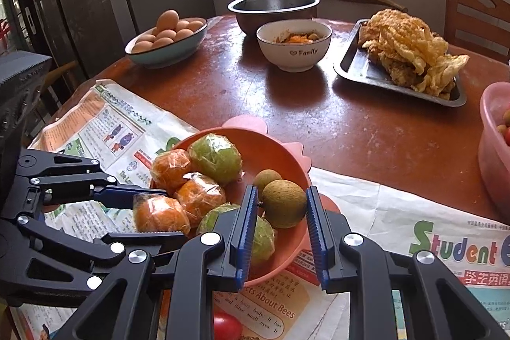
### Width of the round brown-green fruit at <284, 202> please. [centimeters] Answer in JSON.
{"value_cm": 2.1}

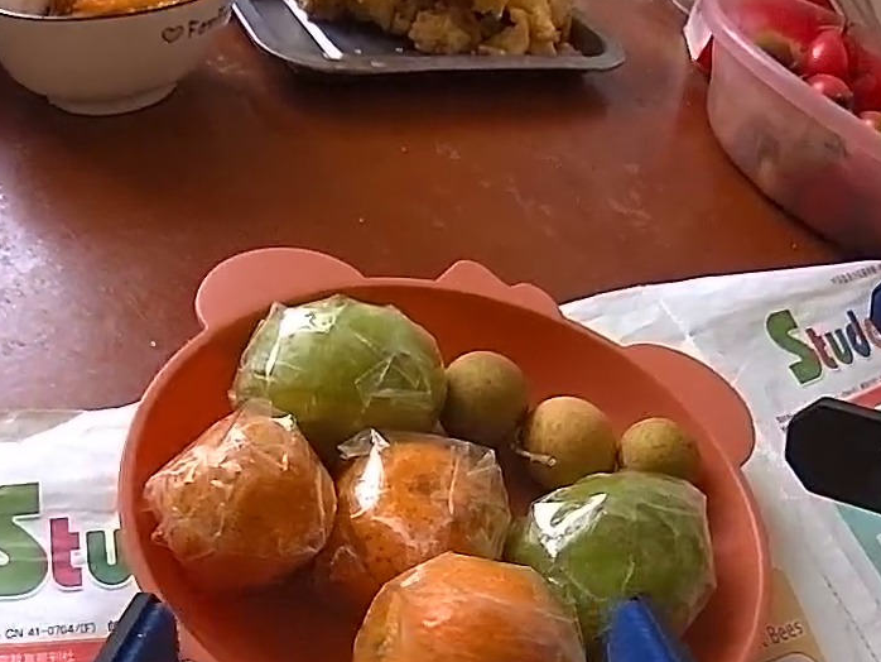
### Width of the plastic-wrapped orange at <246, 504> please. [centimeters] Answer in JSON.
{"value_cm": 3.5}

